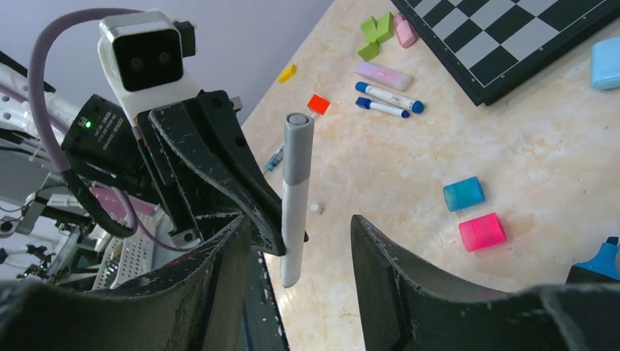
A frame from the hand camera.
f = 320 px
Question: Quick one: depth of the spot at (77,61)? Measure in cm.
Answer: 70.1 cm

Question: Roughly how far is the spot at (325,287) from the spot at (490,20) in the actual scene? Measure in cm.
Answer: 35.4 cm

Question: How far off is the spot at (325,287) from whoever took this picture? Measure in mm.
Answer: 379 mm

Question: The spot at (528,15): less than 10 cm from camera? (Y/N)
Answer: N

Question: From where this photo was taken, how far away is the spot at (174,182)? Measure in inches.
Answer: 8.3 in

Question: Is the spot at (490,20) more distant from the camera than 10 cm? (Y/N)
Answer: Y

